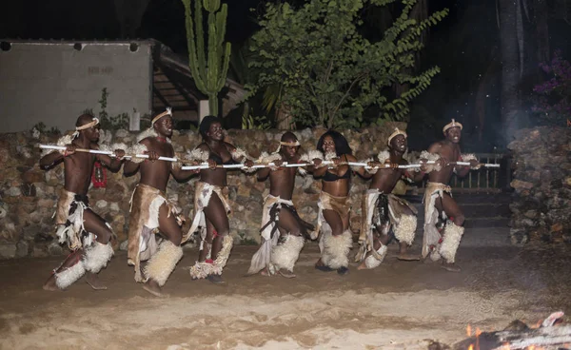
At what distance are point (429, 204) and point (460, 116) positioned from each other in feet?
57.3

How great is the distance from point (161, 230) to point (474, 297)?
3.37 meters

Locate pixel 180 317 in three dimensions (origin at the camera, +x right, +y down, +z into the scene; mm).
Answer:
(-965, 1305, 5805)

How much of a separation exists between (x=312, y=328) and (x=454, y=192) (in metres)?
7.71

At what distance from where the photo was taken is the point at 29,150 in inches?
343

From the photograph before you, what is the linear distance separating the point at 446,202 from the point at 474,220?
123 inches

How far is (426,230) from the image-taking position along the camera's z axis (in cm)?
805

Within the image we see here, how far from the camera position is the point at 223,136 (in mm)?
7668

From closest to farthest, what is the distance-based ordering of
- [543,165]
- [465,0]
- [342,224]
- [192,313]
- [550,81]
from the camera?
[192,313]
[342,224]
[543,165]
[550,81]
[465,0]

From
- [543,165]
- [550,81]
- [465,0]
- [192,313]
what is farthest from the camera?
[465,0]

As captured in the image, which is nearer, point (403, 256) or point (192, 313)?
point (192, 313)

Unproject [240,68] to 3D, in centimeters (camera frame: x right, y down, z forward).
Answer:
(-111, -263, 1556)

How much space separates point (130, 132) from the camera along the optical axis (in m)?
9.12

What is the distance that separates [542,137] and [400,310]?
16.2 feet

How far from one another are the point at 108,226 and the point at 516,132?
642 centimetres

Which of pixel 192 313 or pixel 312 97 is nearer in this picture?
pixel 192 313

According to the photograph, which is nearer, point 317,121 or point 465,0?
point 317,121

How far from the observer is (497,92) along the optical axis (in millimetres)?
23094

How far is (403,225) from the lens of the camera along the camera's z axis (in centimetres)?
782

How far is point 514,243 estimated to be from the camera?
949cm

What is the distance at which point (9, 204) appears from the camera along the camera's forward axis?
8672mm

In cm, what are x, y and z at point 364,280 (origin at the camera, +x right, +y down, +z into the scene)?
(91, 121, 726)

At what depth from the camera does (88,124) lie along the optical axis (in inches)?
272
